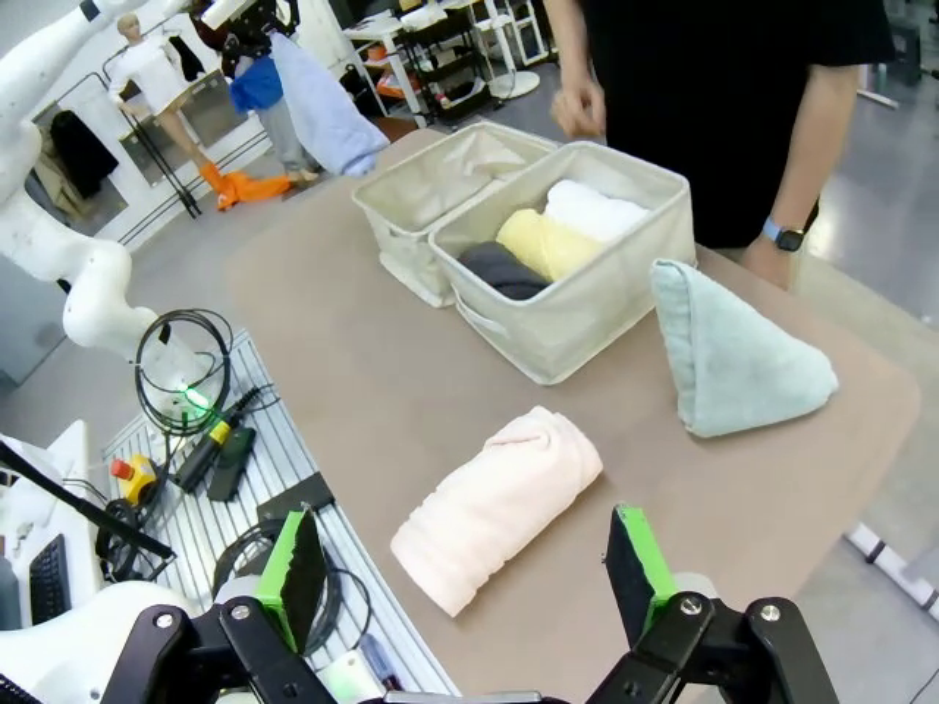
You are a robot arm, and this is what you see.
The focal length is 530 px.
how long is the thing, the pink roll near 499,503
Give it in meters. Number only.
=> 0.215
teleop here, will the pink roll near 499,503 fit between the pads at 0.2 m open?
=> Yep
The pink roll near 499,503 is how far from the camera (meters)? Number only.
=> 0.472
depth of the stop button near 135,478
Give it in meters. Number only.
=> 0.887
